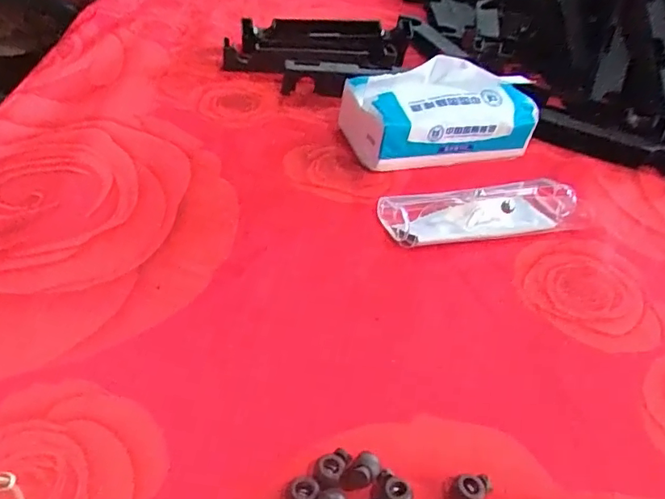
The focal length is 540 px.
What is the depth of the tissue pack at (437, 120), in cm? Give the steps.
Endpoints: (337, 125), (536, 103)
Actual size: about 18.2 cm
Size in the image = sqrt((536 - 337)^2 + (125 - 103)^2) = 200 px
Depth = focal length * actual size / size in the image = 540 * 18.2 / 200 = 49.1 cm
